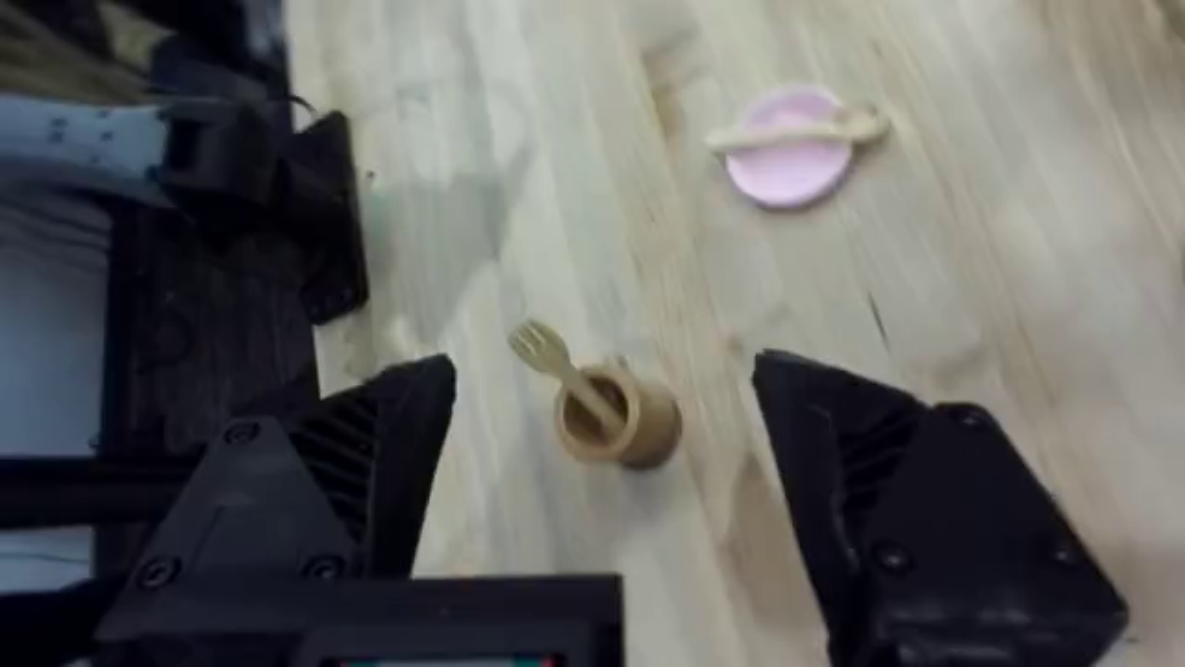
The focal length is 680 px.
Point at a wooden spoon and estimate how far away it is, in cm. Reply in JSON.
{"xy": [858, 126], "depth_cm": 40.5}
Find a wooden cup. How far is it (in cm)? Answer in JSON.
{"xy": [639, 447], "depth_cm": 40.2}
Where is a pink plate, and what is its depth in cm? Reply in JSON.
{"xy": [791, 173], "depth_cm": 42.8}
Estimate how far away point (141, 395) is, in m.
1.907
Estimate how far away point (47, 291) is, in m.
1.747
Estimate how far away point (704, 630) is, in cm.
40.9
